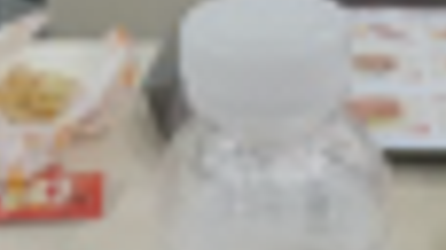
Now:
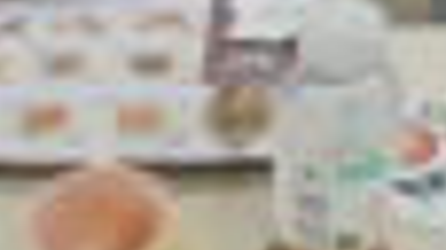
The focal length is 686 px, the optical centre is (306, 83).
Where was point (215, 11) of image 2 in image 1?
out of view
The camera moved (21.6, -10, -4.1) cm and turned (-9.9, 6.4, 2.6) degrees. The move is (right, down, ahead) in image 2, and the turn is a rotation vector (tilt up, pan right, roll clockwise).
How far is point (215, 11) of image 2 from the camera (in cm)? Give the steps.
In image 1: out of view, so can't triangulate
Depth by eye ≈ 68.7 cm
